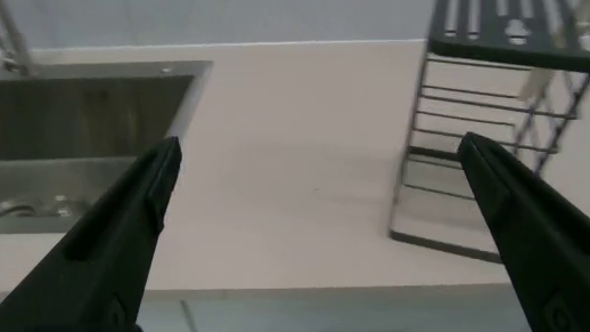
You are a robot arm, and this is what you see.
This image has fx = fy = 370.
| farther one between point (181, 83) and point (250, 155) | point (181, 83) |
| less depth (point (431, 284) vs point (575, 179)) | point (431, 284) |
| farther from camera (point (380, 285) vs point (584, 49)) | point (380, 285) |
| depth of point (199, 180) (cm) | 44.7 |
| Distance (point (380, 285), point (181, 83)) (cm) | 50.4 |
